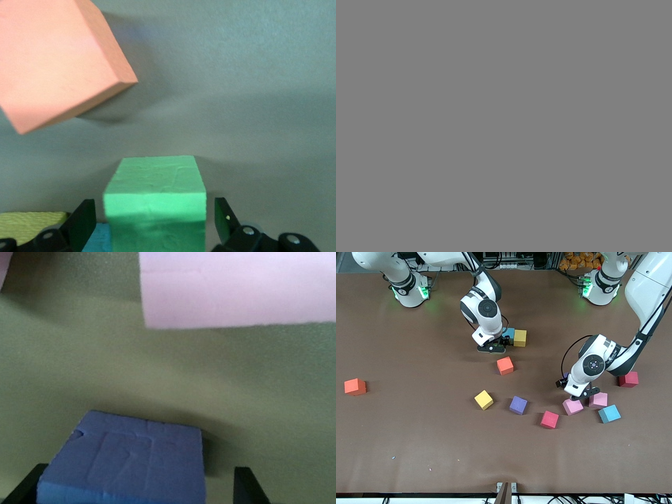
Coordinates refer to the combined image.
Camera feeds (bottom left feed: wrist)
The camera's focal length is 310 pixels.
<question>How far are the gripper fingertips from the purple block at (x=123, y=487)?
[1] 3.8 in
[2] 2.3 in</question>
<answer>2</answer>
